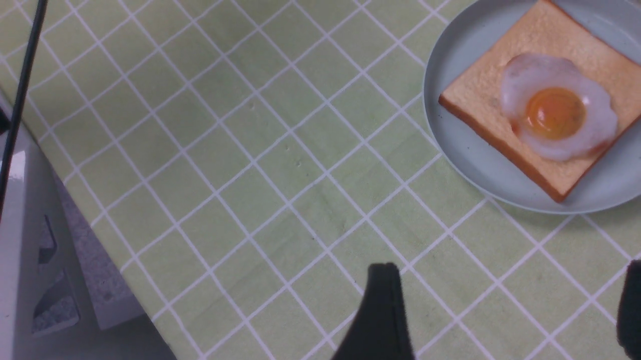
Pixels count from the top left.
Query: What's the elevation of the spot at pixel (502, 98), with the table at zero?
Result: 21 millimeters
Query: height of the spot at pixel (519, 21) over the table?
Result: 19 millimeters
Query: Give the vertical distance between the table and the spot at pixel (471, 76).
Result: 17 millimeters
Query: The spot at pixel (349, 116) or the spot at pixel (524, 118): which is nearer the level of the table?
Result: The spot at pixel (349, 116)
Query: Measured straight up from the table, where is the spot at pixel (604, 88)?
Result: 19 millimeters
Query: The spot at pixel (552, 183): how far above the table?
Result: 18 millimeters
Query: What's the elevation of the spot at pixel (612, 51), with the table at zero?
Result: 20 millimeters
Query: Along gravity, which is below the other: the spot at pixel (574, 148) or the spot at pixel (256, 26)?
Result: The spot at pixel (256, 26)
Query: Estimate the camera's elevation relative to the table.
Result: 340 millimeters
